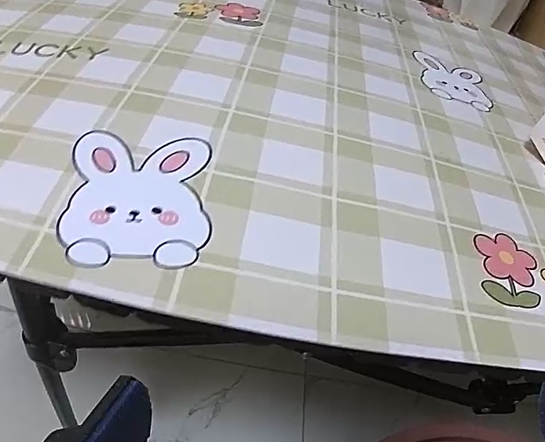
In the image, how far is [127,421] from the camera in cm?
9.9

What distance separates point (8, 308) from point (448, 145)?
69.0cm

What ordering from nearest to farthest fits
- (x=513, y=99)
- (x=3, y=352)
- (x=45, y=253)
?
(x=45, y=253), (x=513, y=99), (x=3, y=352)

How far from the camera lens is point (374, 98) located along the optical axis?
0.34 m

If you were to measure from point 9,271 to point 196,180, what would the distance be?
10.2cm

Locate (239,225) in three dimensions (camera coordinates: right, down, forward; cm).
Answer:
(-1.5, 0.2, 22.4)

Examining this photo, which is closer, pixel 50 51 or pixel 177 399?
pixel 50 51

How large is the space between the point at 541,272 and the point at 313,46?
25.8 centimetres

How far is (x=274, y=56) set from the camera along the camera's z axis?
0.36 m

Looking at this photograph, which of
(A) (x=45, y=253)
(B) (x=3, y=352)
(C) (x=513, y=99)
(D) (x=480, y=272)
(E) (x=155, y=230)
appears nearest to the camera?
(A) (x=45, y=253)

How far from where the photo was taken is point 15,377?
0.61m

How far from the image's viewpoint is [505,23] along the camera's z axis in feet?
2.19

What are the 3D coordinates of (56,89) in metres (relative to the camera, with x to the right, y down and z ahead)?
(-0.138, -0.082, 0.275)

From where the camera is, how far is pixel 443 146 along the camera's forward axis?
0.32 m

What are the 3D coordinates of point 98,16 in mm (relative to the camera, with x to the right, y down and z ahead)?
(-150, -170, 361)

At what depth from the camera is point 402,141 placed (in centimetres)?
30.8

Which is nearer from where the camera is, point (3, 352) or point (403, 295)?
point (403, 295)

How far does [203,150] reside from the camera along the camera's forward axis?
25.9cm

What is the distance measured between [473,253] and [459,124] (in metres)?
0.14

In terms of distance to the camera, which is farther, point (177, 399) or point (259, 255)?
point (177, 399)

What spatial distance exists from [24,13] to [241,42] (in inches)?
7.61

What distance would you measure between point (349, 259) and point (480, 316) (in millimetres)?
69

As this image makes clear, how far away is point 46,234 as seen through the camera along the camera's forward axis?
19.7cm
